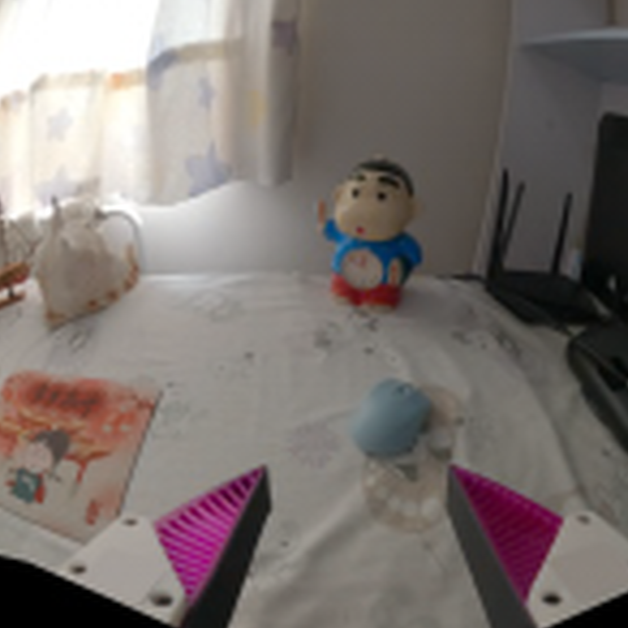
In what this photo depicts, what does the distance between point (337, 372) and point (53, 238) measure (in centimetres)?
49.3

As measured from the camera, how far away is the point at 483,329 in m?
0.526

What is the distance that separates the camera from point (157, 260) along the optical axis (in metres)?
0.893

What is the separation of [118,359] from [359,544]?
1.212ft

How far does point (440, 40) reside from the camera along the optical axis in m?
0.622

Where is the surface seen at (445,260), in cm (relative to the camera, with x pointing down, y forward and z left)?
(-13.4, 87.2, -31.6)

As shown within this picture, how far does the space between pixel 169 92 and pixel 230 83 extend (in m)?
0.149

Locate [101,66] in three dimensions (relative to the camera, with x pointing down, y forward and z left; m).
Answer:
(-0.588, 0.624, 0.534)

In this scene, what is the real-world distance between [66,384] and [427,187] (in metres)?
0.788

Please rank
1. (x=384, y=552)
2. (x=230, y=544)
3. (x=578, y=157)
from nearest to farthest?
(x=230, y=544) → (x=384, y=552) → (x=578, y=157)

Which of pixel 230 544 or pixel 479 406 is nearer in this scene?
pixel 230 544

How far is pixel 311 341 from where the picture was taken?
1.612 ft

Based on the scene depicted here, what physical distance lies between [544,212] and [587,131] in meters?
0.253

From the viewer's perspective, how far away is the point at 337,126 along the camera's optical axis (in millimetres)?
742

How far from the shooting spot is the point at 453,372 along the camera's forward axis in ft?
1.437

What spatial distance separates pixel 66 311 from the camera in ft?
1.635

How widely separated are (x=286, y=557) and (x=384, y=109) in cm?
80.1

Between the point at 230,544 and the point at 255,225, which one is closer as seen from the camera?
the point at 230,544

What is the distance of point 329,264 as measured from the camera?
35.09 inches

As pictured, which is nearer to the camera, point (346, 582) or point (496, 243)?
point (346, 582)

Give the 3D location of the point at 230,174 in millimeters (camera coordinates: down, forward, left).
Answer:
(-306, 776, 190)

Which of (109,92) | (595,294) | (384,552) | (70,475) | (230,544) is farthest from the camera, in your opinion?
(109,92)

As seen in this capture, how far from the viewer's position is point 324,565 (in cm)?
23.7
